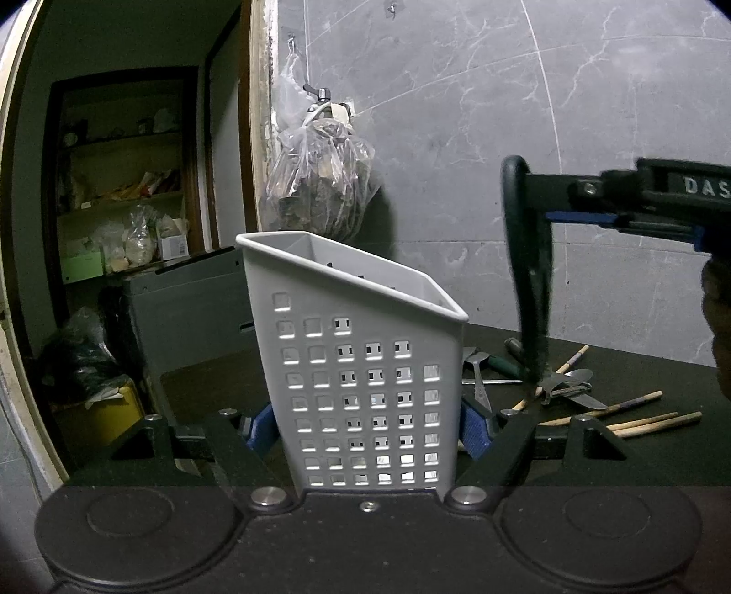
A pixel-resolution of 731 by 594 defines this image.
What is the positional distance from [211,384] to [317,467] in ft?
1.152

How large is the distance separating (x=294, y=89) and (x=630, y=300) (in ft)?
2.618

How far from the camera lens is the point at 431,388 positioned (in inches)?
4.08

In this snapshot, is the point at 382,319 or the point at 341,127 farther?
the point at 341,127

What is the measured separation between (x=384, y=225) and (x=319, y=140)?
0.225m

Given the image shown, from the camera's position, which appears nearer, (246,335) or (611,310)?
(611,310)

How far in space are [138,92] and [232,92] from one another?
2.674ft

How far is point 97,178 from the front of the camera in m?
1.319

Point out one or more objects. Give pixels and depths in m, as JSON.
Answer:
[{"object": "dark countertop", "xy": [640, 366], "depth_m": 0.329}]

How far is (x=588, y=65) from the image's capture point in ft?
0.995

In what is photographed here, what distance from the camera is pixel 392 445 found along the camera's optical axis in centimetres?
11.0

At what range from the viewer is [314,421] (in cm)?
11.0

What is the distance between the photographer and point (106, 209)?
139.5 cm

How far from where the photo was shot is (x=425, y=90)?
522mm

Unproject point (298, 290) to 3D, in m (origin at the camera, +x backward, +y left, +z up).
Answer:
(-0.097, 0.021, 0.007)

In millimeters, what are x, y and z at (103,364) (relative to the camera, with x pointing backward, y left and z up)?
(-1186, 1200, -218)

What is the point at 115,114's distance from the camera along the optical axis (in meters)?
1.296

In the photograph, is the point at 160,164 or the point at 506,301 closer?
the point at 506,301
